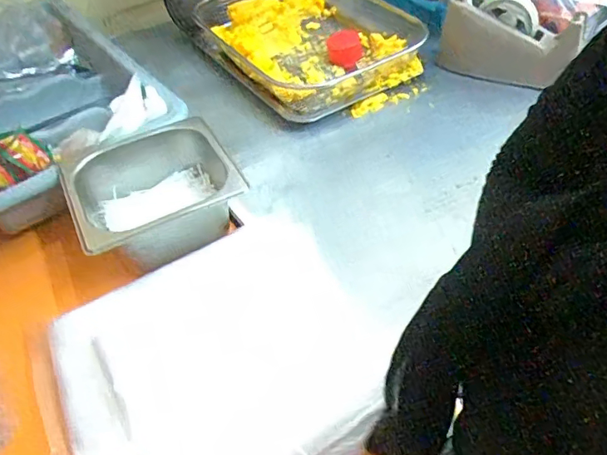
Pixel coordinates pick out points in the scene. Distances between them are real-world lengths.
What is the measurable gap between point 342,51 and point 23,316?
58.8cm

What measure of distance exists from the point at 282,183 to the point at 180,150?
129mm

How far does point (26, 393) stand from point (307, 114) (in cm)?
47.9

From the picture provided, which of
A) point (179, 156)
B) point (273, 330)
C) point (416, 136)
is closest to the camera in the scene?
point (273, 330)

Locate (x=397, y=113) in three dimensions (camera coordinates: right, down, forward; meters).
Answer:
(0.136, -0.164, 0.727)

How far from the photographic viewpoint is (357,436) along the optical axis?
420mm

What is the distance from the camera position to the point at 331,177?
0.653 meters

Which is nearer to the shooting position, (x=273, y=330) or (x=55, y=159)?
(x=273, y=330)

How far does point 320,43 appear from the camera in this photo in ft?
2.803

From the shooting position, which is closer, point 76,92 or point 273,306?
point 273,306

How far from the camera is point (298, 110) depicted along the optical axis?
720 mm

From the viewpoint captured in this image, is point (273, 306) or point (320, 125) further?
point (320, 125)

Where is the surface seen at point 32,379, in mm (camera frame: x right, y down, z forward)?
(-274, 155, 513)

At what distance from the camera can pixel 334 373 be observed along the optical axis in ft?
1.682

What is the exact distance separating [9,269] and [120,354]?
19.6 cm

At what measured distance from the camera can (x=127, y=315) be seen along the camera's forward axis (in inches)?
19.36

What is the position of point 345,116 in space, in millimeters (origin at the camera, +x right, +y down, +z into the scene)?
(59, -157, 715)

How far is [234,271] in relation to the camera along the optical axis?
0.539 m

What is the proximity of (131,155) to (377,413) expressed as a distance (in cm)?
39.1

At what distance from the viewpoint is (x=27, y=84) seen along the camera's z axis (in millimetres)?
732

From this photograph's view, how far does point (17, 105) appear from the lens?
2.378 ft

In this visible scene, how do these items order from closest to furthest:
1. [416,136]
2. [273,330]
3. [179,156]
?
1. [273,330]
2. [179,156]
3. [416,136]

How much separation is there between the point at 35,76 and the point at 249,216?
42.1 centimetres
